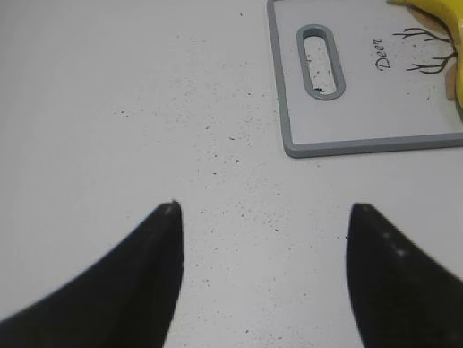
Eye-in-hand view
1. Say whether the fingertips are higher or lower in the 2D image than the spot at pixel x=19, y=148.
lower
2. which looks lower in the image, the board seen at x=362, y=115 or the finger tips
the finger tips
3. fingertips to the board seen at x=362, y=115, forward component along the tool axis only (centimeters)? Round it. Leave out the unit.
29
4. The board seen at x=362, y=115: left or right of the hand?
right
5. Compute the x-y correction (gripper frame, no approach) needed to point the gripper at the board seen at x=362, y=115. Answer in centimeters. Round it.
9 to the right, 7 down
